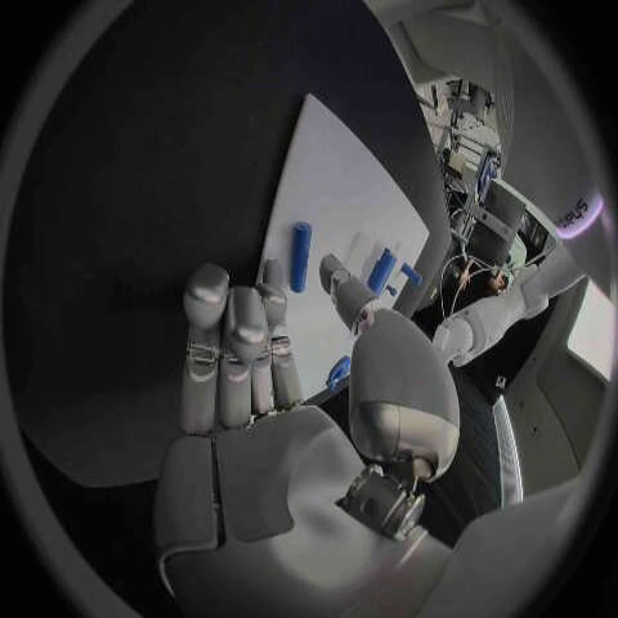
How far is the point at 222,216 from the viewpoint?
11.2cm

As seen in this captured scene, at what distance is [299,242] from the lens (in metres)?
0.139

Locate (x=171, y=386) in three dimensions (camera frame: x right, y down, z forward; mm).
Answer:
(-154, 73, 158)

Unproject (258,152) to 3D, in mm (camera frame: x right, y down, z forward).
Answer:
(-33, -88, 101)

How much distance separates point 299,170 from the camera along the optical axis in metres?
0.120

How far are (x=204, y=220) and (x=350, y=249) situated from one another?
16.2 cm

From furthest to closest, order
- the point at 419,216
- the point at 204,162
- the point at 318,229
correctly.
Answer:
the point at 419,216
the point at 318,229
the point at 204,162

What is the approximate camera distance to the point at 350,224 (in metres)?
0.183

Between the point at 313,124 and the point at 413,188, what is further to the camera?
the point at 413,188

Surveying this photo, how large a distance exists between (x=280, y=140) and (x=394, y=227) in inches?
8.01

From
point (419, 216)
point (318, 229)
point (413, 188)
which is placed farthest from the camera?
point (419, 216)

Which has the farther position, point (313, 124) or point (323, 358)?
point (323, 358)

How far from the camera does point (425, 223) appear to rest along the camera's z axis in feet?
0.988

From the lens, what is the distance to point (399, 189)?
0.199 m

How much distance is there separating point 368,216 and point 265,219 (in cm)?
12.9

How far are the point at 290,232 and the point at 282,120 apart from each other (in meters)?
0.075

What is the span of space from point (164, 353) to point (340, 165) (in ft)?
0.726

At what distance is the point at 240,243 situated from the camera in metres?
0.132

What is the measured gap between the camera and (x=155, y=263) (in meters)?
0.098

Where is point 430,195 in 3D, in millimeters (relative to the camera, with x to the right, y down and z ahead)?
(244, -176, 256)

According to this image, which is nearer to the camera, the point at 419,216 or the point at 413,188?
the point at 413,188

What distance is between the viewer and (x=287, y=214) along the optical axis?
0.447 feet

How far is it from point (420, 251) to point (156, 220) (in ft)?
1.521
